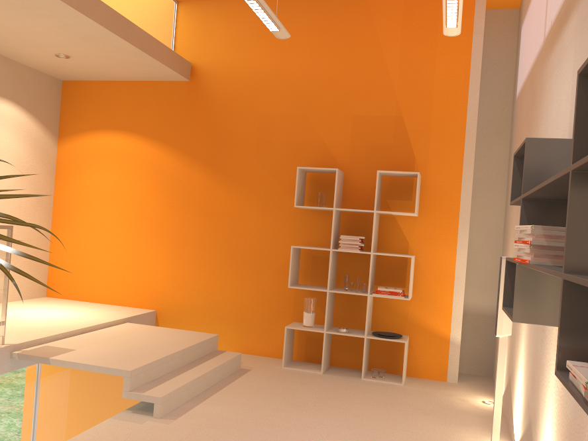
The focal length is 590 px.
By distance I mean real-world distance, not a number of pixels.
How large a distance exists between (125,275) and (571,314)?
5.83 m

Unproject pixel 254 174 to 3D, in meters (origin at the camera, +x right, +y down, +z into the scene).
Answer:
(-0.43, -0.50, 6.35)

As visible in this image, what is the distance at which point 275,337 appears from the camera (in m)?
6.23

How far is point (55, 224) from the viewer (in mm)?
6951

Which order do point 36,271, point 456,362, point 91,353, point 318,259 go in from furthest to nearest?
point 36,271 > point 318,259 > point 456,362 > point 91,353

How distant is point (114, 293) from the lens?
6.72m

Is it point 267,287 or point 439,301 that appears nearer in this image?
point 439,301

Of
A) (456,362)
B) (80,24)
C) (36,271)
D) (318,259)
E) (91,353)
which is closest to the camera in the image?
(91,353)

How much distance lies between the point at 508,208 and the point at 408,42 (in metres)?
1.93

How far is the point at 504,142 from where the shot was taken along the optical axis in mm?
6192

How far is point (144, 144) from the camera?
669 cm

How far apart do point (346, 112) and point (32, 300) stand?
4096mm

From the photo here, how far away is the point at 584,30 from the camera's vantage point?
278cm

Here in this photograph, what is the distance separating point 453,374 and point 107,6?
15.2 feet

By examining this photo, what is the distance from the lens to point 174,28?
663 centimetres

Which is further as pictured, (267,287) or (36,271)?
(36,271)

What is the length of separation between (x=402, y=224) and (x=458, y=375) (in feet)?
5.56

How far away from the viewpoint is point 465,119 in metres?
5.82

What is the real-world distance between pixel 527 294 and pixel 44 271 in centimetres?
591

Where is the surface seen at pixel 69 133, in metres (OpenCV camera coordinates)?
(-2.66, -1.04, 6.94)

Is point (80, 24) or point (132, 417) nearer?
point (132, 417)

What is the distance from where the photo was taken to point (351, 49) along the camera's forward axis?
612 cm

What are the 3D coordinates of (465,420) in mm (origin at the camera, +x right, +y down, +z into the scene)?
(1334, 1554, 4583)
